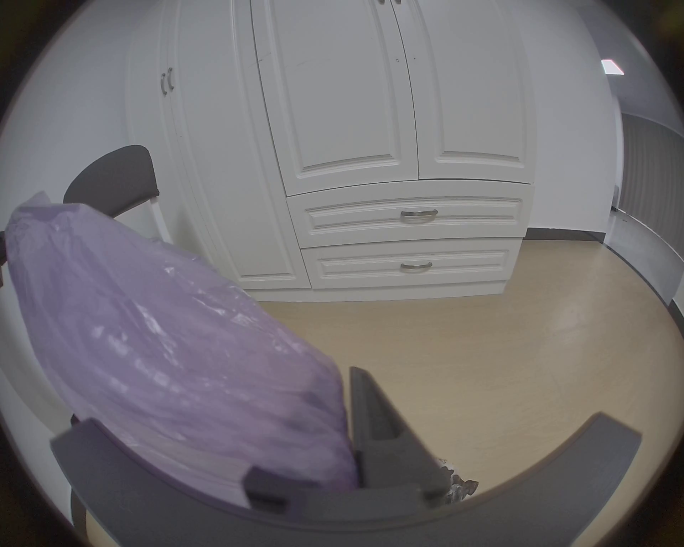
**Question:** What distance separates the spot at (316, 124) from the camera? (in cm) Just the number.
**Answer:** 41

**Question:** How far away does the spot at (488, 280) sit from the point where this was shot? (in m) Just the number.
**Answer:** 0.59

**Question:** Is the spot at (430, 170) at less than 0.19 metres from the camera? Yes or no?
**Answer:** No.

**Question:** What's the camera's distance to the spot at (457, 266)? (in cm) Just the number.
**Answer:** 58

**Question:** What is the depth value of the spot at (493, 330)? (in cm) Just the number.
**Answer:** 50

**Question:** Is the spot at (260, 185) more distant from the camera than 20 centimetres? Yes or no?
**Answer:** Yes.

